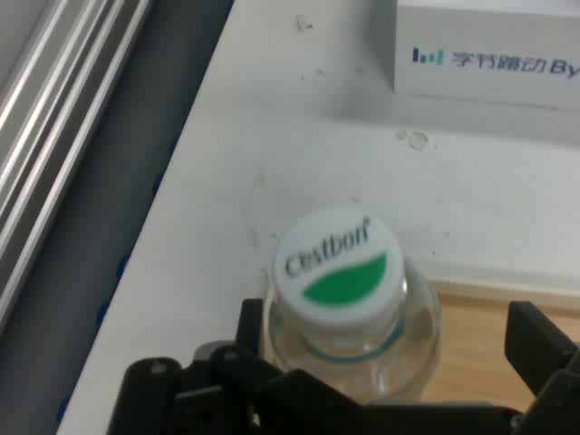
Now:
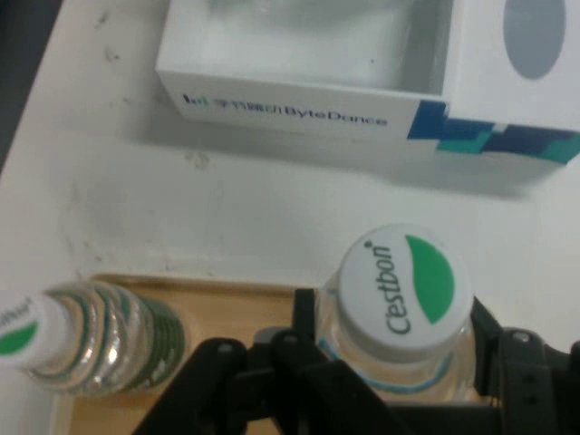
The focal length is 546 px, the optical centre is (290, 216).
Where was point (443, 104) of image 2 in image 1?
out of view
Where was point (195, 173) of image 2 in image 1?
[409, 155]
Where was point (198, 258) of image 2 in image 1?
[418, 259]
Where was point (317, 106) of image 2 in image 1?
out of view
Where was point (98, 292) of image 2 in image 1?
hidden
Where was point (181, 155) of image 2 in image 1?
[391, 133]
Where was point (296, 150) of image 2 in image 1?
[547, 128]
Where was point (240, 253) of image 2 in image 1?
[478, 254]
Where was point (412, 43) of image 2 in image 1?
out of view
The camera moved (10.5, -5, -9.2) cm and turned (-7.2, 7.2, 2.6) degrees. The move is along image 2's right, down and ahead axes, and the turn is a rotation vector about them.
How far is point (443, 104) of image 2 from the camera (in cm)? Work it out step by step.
Match in image 1: out of view, so can't triangulate
Depth ≈ 35.7 cm
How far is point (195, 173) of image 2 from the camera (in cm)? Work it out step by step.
Match in image 1: (409, 155)
Lens distortion: small
Corrected for the turn = (409, 155) rotated by (7.2, -7.2, -2.6) degrees = (336, 82)
Shift in x = 336 - 195 = 141 px
Pixels from centre = 336 - 290 = 46 px
Depth = (focal length × move right - pixels from centre × move ahead) / shift = (546 × 10.5 - 46 × (-9.2)) / 141 = (5733 - (-423.2)) / 141 = 6156.2 / 141 = 43.7 cm
